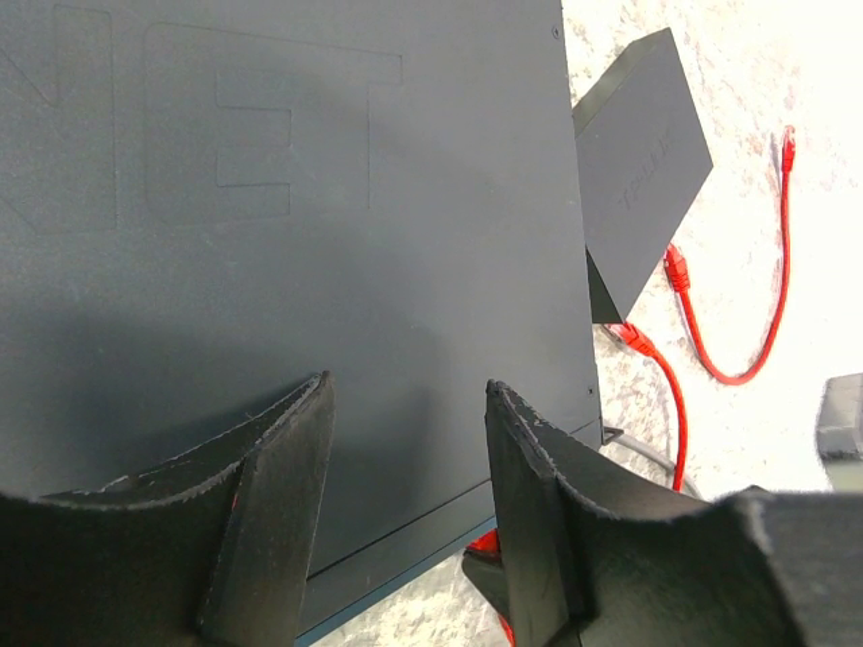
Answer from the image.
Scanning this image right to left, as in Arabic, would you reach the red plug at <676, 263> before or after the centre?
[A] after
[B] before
[B] before
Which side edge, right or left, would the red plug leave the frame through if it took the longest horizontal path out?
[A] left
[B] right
[A] left
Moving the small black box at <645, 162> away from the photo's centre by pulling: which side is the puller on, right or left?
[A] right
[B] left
[A] right
